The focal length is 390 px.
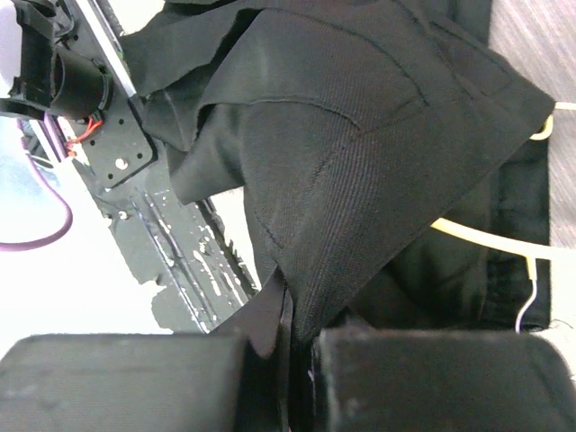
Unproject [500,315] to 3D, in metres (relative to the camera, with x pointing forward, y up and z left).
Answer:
(0.330, -0.087, -0.187)

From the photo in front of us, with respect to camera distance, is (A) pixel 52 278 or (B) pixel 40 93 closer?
(B) pixel 40 93

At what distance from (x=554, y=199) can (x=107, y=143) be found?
423mm

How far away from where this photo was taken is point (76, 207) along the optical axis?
0.429 meters

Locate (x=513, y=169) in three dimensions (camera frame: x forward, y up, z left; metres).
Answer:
(0.317, 0.039, -0.189)

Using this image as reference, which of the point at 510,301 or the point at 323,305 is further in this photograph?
the point at 510,301

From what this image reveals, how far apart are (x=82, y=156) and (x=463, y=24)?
38.9 centimetres

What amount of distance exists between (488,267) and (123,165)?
0.365 m

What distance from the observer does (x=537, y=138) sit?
1.002ft

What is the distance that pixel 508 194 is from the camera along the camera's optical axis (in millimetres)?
320

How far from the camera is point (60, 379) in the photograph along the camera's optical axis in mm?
32

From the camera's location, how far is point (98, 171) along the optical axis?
414mm

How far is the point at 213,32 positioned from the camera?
0.297 metres

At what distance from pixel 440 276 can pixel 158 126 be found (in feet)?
0.961

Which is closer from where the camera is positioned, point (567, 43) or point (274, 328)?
point (274, 328)

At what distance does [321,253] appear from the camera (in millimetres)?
108

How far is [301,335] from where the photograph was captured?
0.081 m
